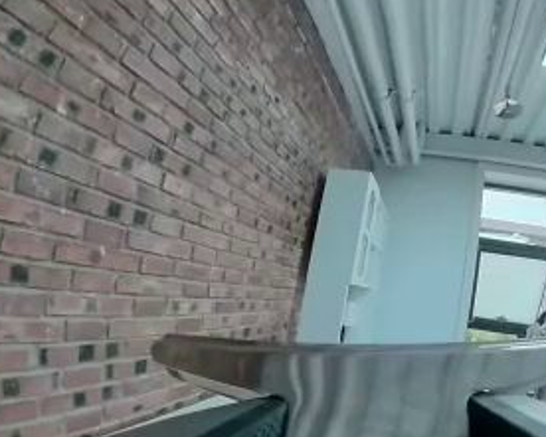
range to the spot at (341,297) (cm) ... 150
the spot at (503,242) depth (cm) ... 240
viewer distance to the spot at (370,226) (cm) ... 176
